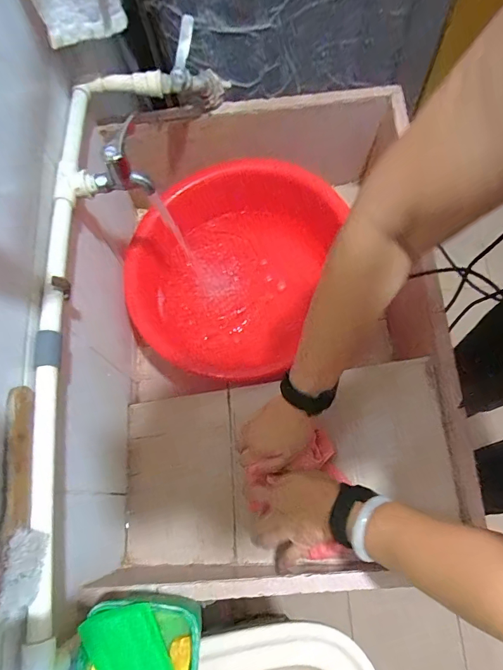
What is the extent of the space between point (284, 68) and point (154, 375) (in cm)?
66.4

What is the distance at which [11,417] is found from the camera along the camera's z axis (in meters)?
0.364

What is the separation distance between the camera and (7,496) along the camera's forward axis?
335 mm

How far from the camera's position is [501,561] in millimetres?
249

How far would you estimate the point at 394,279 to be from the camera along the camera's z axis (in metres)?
0.369

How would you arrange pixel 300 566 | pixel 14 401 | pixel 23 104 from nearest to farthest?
pixel 14 401
pixel 300 566
pixel 23 104

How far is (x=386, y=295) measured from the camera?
377mm

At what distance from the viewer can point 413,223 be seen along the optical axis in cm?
33.1

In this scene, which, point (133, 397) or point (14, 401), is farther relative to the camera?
point (133, 397)

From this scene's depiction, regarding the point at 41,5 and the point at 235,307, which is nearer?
the point at 41,5

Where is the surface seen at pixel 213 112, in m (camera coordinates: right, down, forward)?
(-0.059, -0.348, 0.711)

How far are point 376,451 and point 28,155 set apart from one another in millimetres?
753

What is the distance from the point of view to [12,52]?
22.68 inches

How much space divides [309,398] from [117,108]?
54.9 cm

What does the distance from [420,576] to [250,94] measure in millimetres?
936

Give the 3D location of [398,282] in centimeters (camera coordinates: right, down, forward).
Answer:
(13.6, -4.4, 37.2)

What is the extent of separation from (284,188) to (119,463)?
55.6 cm

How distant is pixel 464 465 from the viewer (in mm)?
468

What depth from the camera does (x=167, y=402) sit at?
64.9 cm

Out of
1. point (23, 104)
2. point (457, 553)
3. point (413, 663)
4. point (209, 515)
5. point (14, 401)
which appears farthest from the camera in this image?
point (413, 663)

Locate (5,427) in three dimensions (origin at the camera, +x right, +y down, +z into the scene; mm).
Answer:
(-221, 87, 354)

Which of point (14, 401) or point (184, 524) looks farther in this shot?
point (184, 524)

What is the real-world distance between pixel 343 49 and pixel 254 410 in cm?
74.8
